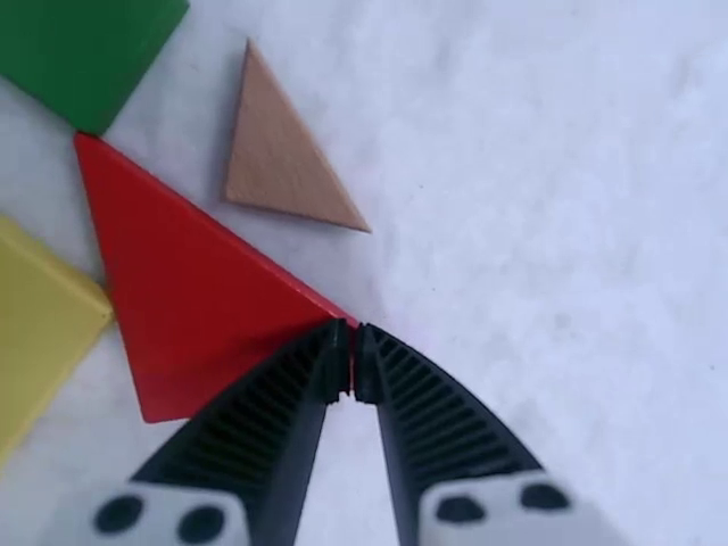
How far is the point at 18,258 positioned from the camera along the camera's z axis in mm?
114

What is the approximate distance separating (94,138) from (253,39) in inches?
1.62

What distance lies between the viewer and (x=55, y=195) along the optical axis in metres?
0.120

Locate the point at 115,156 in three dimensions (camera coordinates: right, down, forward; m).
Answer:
(-0.056, -0.025, 0.110)

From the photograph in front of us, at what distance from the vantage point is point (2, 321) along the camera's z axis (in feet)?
0.381

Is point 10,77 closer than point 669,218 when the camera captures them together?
Yes

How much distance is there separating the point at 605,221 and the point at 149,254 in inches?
4.41

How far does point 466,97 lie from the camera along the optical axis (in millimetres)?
125

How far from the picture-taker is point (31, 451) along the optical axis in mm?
130

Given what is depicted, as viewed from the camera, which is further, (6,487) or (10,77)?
(6,487)

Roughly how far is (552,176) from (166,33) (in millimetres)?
95

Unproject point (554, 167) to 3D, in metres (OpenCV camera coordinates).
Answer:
(0.045, -0.027, 0.130)

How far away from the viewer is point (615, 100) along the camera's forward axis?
12.8cm

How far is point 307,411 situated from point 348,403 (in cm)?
3.6

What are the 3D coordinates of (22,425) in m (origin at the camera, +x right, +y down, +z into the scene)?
(-0.083, 0.036, 0.121)

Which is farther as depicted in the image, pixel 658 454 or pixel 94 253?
pixel 658 454

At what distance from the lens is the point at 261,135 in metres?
0.114

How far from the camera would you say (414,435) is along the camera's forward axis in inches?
3.63

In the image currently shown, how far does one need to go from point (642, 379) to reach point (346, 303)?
8.5cm

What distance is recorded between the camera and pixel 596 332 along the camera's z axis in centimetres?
13.9

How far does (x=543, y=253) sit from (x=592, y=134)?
0.104ft
